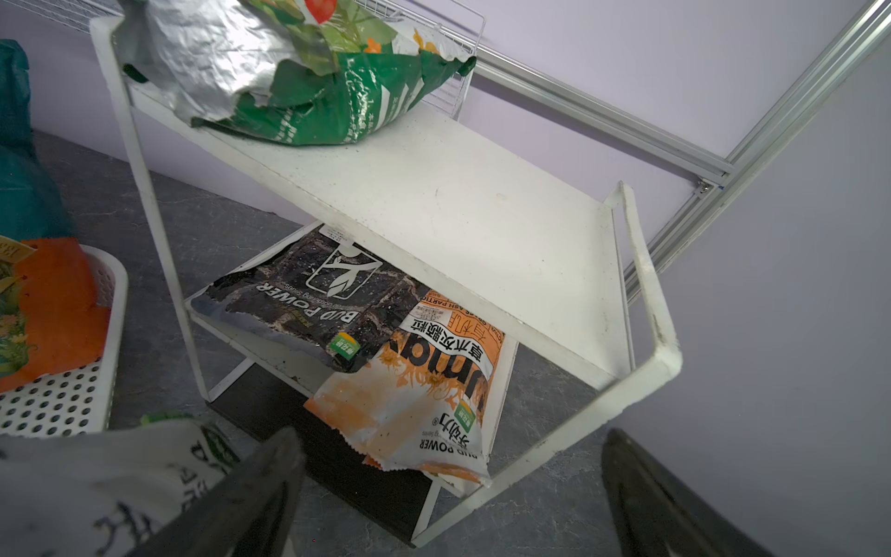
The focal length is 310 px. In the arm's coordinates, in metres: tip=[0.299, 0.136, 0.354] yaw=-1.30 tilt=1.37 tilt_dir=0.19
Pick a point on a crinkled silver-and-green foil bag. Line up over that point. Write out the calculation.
Crinkled silver-and-green foil bag: at (217, 58)
Where the gripper would land: (449, 448)
Gap right in the image ≈ -0.118 m
Gap up in the image ≈ 0.109 m
Image right, in the arm's axes = (cos(yaw), sin(yaw)) = (cos(-1.30), sin(-1.30)) = (0.267, -0.964)
Image up, in the arm's axes = (-sin(yaw), cos(yaw)) = (0.964, 0.267)
Move = gap right × image right + gap up × image up = -0.118 × (0.267, -0.964) + 0.109 × (0.964, 0.267) = (0.074, 0.143) m
Target = tip + move = (0.299, 0.136) + (0.074, 0.143) = (0.373, 0.279) m
Distance to move = √(0.074² + 0.143²) = 0.161 m
Already lined up (within 0.02 m)? 0.161 ≥ 0.02, so no
